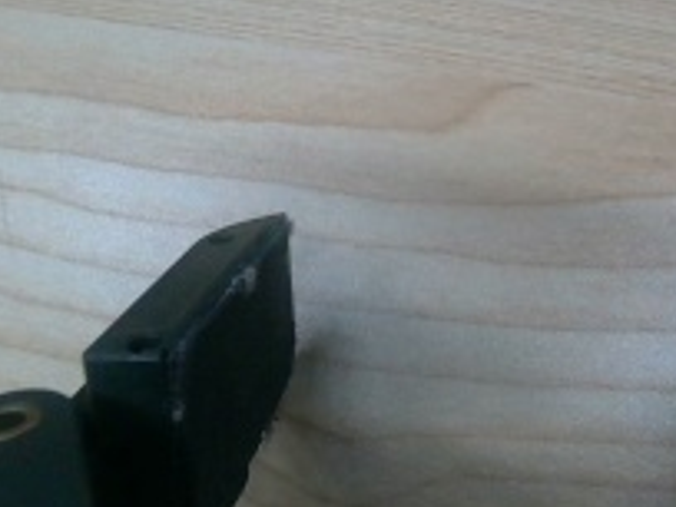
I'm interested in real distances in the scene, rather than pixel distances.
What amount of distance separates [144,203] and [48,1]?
0.055 m

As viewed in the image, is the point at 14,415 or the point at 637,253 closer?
the point at 14,415

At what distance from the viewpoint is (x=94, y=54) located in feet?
0.468

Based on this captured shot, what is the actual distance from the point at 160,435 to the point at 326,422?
41mm

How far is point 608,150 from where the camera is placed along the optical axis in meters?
0.116

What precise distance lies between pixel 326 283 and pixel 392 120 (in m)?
0.032

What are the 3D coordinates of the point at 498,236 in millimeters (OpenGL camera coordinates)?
(26, 3, -112)

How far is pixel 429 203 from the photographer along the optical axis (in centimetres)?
11.7

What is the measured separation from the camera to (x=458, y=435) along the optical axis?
0.324ft

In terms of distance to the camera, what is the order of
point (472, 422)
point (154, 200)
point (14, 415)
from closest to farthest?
point (14, 415) → point (472, 422) → point (154, 200)

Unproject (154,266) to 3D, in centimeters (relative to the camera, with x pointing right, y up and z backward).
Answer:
(-2.8, -0.2, -11.9)

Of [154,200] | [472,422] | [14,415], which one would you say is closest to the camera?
[14,415]

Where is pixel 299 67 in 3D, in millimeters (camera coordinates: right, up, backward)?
(-6, 34, -134)

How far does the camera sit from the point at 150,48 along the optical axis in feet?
0.465

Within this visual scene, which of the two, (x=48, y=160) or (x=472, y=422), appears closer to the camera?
(x=472, y=422)

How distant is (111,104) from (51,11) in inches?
1.15

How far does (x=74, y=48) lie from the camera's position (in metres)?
0.144

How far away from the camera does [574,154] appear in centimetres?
11.7

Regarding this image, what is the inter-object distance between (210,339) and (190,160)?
63 millimetres

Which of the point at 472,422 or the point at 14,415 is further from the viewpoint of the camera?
the point at 472,422

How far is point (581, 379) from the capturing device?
0.099m

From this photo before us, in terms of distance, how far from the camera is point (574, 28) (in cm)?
12.9
